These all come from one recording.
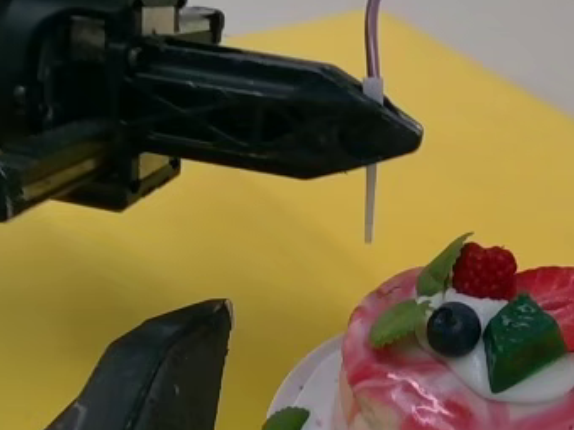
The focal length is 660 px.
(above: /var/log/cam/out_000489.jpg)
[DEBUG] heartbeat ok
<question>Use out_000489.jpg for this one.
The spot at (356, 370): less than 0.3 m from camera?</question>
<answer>Yes</answer>
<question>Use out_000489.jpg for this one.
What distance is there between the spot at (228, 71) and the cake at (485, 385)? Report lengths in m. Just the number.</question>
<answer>0.102</answer>
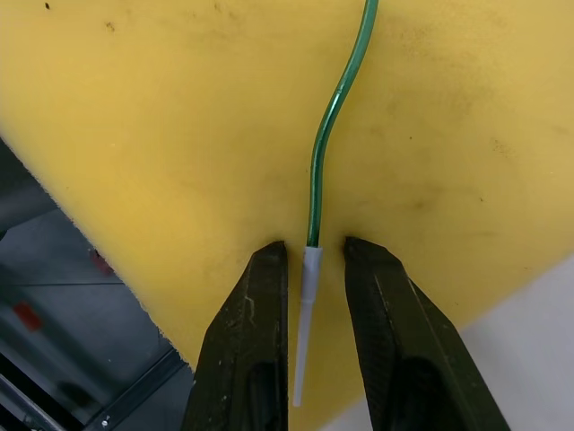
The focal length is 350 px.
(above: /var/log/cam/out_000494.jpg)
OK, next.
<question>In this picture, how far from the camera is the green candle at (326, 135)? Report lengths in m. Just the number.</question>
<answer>0.091</answer>
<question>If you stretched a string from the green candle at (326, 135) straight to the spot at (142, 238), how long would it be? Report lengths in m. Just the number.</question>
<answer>0.056</answer>
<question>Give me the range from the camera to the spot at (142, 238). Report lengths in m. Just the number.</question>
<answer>0.095</answer>
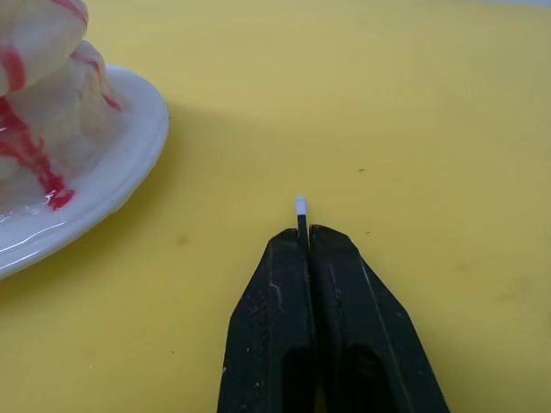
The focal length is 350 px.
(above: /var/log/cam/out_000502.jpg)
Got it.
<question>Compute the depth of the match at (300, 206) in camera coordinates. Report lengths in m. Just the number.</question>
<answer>0.108</answer>
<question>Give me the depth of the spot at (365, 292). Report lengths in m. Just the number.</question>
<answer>0.069</answer>
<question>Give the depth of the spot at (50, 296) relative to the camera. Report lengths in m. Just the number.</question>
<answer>0.092</answer>
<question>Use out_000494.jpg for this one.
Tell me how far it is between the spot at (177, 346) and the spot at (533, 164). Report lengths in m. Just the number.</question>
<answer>0.113</answer>
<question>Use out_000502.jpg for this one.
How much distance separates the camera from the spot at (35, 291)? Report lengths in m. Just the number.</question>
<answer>0.093</answer>
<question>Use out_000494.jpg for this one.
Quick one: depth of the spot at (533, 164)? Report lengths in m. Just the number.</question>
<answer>0.099</answer>
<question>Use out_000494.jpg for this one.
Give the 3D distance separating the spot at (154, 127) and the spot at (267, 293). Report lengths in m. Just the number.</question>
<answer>0.053</answer>
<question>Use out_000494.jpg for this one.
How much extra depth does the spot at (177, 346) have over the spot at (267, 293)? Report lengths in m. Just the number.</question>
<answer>0.026</answer>
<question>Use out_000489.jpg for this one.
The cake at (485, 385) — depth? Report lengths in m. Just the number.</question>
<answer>0.164</answer>
